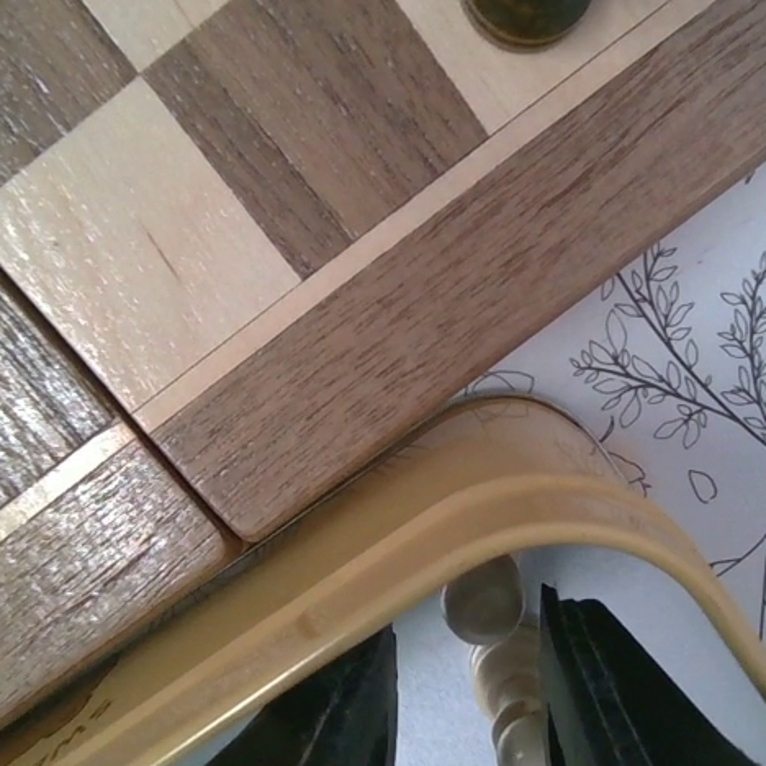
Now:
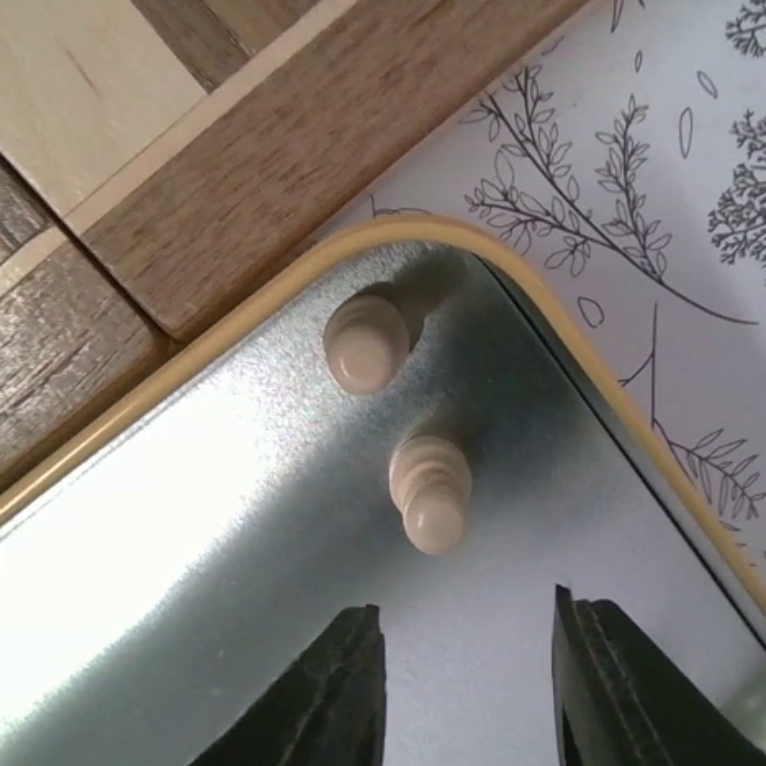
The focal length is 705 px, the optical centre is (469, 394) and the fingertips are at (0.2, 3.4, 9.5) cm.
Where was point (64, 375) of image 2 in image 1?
[125, 582]
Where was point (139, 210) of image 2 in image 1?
[218, 406]
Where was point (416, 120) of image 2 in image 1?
[538, 312]
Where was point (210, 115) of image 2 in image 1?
[303, 304]
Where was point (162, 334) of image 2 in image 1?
[236, 539]
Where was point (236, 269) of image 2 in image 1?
[323, 472]
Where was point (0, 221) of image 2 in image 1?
[62, 414]
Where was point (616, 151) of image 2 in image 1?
[742, 313]
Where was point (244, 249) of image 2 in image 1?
[333, 451]
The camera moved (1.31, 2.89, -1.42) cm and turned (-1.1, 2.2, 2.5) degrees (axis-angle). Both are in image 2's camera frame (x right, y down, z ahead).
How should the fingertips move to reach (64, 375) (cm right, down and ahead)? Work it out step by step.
Match in image 1: (125, 582)
Lens distortion: small
With the camera's turn undone = (125, 582) rotated by (1.1, -2.2, -2.5) degrees = (101, 587)
Shift in y = 587 - 375 = 212 px
Pixels from centre = 587 - 394 = 193 px
Depth = (focal length * move down - pixels from centre * move ahead) / shift = (705 * 2.89 - 193 * (-1.42)) / 212 = (2037.45 - (-274.06)) / 212 = 2311.51 / 212 = 10.9 cm
Right of the camera = (x - centre x) * depth / focal length = (64 - 469) * 10.9 / 705 = -6.3 cm
Down from the camera = (y - centre y) * depth / focal length = (375 - 394) * 10.9 / 705 = -0.3 cm
From the fingertips = (right, down, depth) - fingertips = (-6.3, -0.3, 10.9) - (0.2, 3.4, 9.5) = (-6.5, -3.7, 1.4) cm
Would the fingertips close on that exact spot? no
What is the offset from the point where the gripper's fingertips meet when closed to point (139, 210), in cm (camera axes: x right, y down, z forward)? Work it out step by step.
Match in image 1: (218, 406)
Lens distortion: small
With the camera's turn undone = (218, 406) rotated by (1.1, -2.2, -2.5) degrees = (188, 404)
Shift in y = 404 - 210 = 194 px
Pixels from centre = 404 - 394 = 10 px
Depth = (focal length * move down - pixels from centre * move ahead) / shift = (705 * 2.89 - 10 * (-1.42)) / 194 = (2037.45 - (-14.2)) / 194 = 2051.65 / 194 = 10.6 cm
Right of the camera = (x - centre x) * depth / focal length = (139 - 469) * 10.6 / 705 = -5.0 cm
Down from the camera = (y - centre y) * depth / focal length = (210 - 394) * 10.6 / 705 = -2.8 cm
From the fingertips = (right, down, depth) - fingertips = (-5.0, -2.8, 10.6) - (0.2, 3.4, 9.5) = (-5.2, -6.2, 1.1) cm
Would the fingertips close on that exact spot? no
